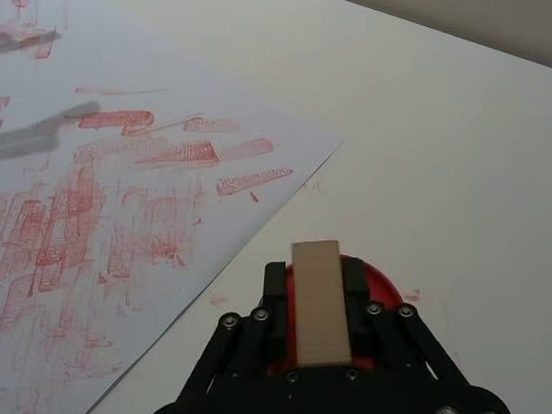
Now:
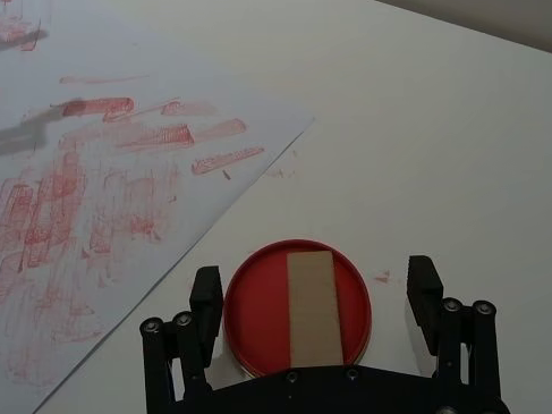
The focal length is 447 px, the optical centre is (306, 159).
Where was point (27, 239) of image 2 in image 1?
[39, 260]
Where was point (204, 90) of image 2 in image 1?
[228, 106]
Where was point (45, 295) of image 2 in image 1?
[59, 323]
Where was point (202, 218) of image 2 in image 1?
[228, 242]
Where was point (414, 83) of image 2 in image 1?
[444, 107]
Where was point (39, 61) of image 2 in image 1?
[53, 69]
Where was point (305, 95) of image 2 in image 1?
[333, 116]
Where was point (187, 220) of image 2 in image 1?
[213, 244]
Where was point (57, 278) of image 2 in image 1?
[71, 304]
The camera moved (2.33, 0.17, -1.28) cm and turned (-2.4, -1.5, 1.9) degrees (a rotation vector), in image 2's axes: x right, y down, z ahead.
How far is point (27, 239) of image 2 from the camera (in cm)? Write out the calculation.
Same point in image 1: (39, 260)
Lens distortion: small
Corrected for the turn = (39, 260) rotated by (2.4, 1.5, -1.9) degrees = (60, 248)
Shift in x = 60 - 27 = 33 px
Pixels from centre = 60 - 306 = -246 px
Depth = (focal length * move right - pixels from centre * move ahead) / shift = (447 * 2.33 - (-246) * (-1.28)) / 33 = (1041.51 - 314.88) / 33 = 726.63 / 33 = 22.0 cm
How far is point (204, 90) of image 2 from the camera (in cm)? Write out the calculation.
Same point in image 1: (228, 106)
Lens distortion: small
Corrected for the turn = (228, 106) rotated by (2.4, 1.5, -1.9) degrees = (238, 90)
Shift in x = 238 - 204 = 34 px
Pixels from centre = 238 - 306 = -68 px
Depth = (focal length * move right - pixels from centre * move ahead) / shift = (447 * 2.33 - (-68) * (-1.28)) / 34 = (1041.51 - 87.04) / 34 = 954.47 / 34 = 28.1 cm
